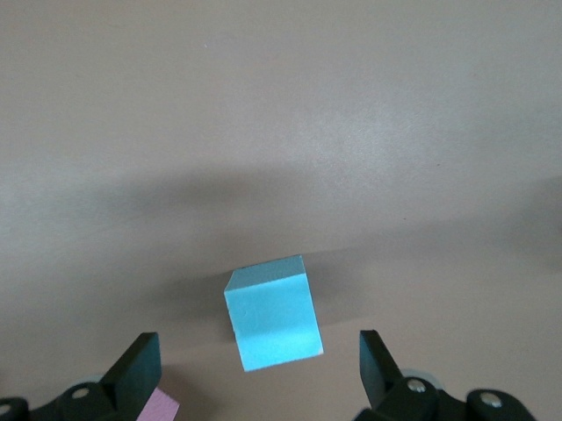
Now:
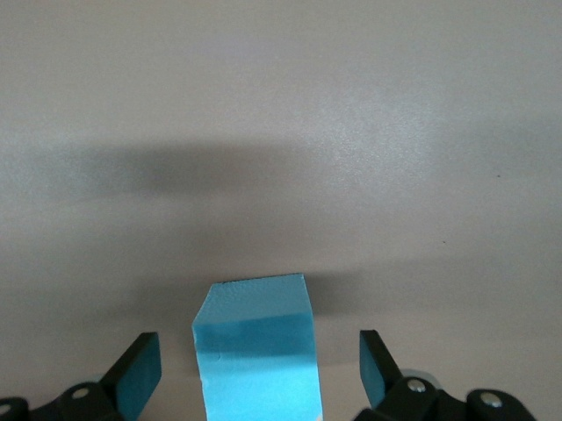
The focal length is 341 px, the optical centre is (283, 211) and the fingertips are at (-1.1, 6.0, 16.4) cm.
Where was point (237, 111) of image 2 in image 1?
[239, 141]
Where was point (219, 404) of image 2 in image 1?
[249, 347]
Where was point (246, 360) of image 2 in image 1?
[264, 313]
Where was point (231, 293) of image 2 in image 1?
[249, 272]
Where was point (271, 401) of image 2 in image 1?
[285, 341]
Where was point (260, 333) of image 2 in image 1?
[272, 293]
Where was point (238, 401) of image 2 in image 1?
[262, 344]
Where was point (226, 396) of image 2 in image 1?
[253, 341]
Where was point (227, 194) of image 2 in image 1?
[238, 201]
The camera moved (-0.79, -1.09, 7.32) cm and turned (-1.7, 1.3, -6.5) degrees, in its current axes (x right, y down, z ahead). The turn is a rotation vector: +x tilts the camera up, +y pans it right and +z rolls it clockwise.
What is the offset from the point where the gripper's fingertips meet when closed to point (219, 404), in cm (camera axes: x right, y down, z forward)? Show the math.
Same point in image 1: (249, 347)
Lens distortion: small
Corrected for the turn = (249, 347) rotated by (1.7, -1.3, 6.5) degrees = (227, 331)
Shift in y = 331 − 404 = -73 px
Pixels from centre = 331 − 211 = 120 px
Depth = (focal length × move down − pixels from centre × move ahead) ÷ shift = (341 × (-1.09) − 120 × 7.32) ÷ (-73) = (-371.69 − 878.4) ÷ (-73) = -1250.09 ÷ (-73) = 17.1 cm
Right of the camera = (x − centre x) × depth ÷ focal length = (219 − 283) × 17.1 ÷ 341 = -3.2 cm
Down from the camera = (y − centre y) × depth ÷ focal length = (404 − 211) × 17.1 ÷ 341 = 9.7 cm
From the fingertips = (right, down, depth) − fingertips = (-3.2, 9.7, 17.1) − (-1.1, 6.0, 16.4) = (-2.1, 3.7, 0.7) cm
Would the fingertips close on that exact spot? no
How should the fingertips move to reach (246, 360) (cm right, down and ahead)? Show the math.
Same point in image 1: (264, 313)
Lens distortion: small
Corrected for the turn = (264, 313) rotated by (1.7, -1.3, 6.5) degrees = (246, 299)
Shift in y = 299 − 360 = -61 px
Pixels from centre = 299 − 211 = 88 px
Depth = (focal length × move down − pixels from centre × move ahead) ÷ shift = (341 × (-1.09) − 88 × 7.32) ÷ (-61) = (-371.69 − 644.16) ÷ (-61) = -1015.85 ÷ (-61) = 16.7 cm
Right of the camera = (x − centre x) × depth ÷ focal length = (246 − 283) × 16.7 ÷ 341 = -1.8 cm
Down from the camera = (y − centre y) × depth ÷ focal length = (360 − 211) × 16.7 ÷ 341 = 7.3 cm
From the fingertips = (right, down, depth) − fingertips = (-1.8, 7.3, 16.7) − (-1.1, 6.0, 16.4) = (-0.7, 1.3, 0.3) cm
Would the fingertips close on that exact spot? maybe
